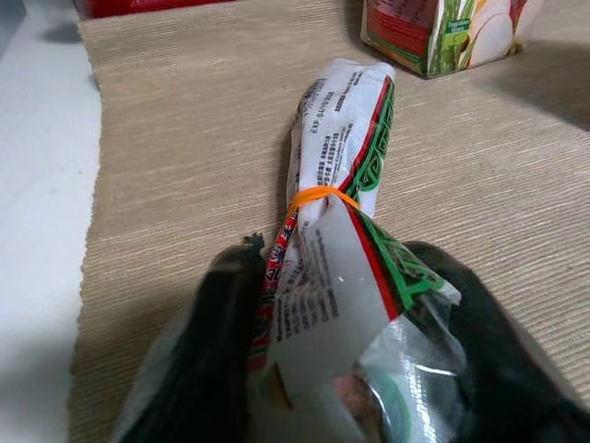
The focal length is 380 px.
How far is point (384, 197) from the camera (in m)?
0.133
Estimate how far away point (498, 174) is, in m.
0.139
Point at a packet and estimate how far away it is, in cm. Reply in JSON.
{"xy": [435, 37], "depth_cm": 18.1}
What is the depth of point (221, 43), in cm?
22.7
